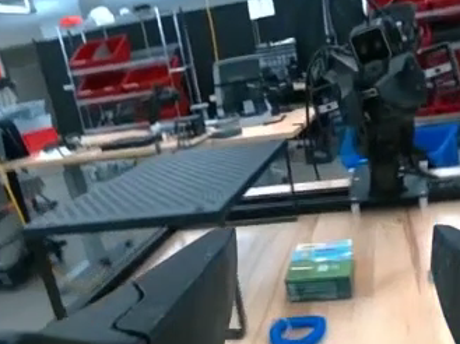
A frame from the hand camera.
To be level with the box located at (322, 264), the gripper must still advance 0.35m.
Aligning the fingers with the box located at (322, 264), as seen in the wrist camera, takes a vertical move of 0.22m down.
